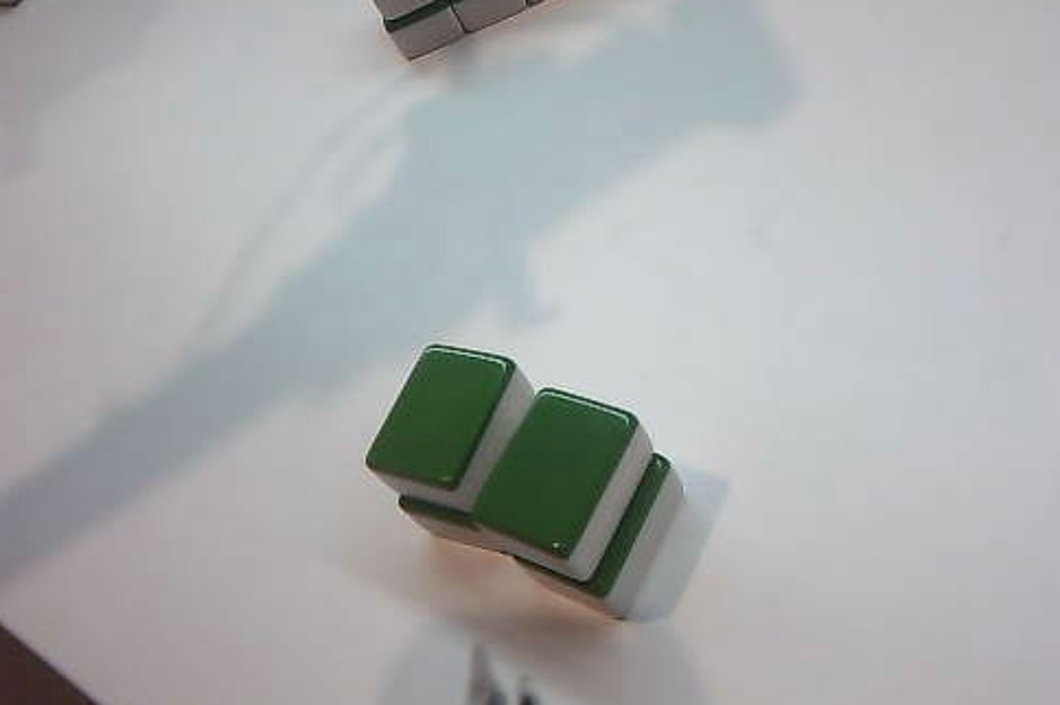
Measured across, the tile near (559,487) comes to 4cm.
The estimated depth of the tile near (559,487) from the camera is 26cm.
